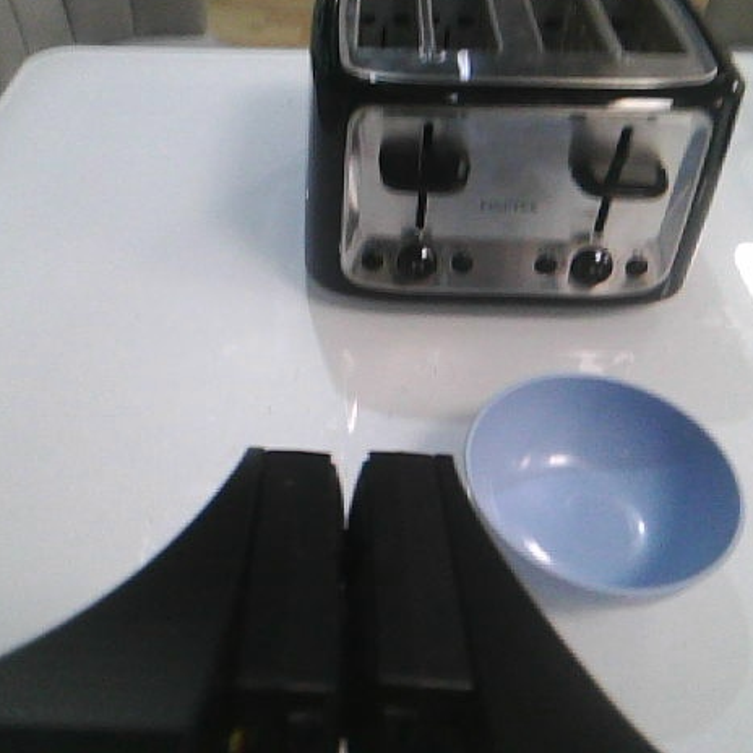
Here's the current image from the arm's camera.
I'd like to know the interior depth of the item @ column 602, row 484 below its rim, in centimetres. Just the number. 5.0
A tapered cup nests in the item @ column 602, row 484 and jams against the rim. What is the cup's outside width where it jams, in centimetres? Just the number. 12.2
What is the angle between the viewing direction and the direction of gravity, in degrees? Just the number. 42
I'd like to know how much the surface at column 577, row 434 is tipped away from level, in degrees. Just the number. 59
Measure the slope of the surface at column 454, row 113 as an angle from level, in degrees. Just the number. 88
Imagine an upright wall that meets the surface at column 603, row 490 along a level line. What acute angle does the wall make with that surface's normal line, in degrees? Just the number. 10
